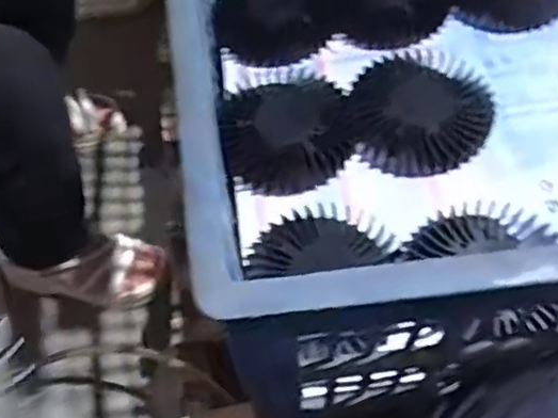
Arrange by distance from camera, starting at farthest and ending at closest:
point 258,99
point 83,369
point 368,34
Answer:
point 83,369 > point 368,34 > point 258,99

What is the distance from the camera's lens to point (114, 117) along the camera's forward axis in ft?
3.518

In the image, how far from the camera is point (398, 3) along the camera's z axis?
2.603ft

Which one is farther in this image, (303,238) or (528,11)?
(528,11)

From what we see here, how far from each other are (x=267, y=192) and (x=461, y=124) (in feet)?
0.712

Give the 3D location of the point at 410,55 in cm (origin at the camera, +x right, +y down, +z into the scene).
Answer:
(14.9, -17.4, 76.4)

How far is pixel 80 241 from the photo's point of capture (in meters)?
0.853

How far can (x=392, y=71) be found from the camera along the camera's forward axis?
74.5cm

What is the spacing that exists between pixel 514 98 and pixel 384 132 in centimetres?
18.3

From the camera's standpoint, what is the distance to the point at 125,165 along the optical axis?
1.052m

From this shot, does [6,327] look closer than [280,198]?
No

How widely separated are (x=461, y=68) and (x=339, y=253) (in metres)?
0.268

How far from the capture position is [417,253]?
0.661 m

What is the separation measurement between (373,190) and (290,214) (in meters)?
0.095

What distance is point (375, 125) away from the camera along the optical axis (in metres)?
0.710

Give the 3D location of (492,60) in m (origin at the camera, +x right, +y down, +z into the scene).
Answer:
(0.245, -0.171, 0.775)

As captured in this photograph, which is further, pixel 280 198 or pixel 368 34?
pixel 368 34

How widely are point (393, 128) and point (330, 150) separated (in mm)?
70

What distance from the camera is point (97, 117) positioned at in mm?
1050

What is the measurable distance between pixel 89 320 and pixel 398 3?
59.4cm

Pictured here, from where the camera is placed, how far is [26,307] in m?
0.946

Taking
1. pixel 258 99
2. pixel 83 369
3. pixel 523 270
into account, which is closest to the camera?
pixel 523 270

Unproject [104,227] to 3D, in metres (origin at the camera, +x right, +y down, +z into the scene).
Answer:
(-0.268, 0.029, 1.016)
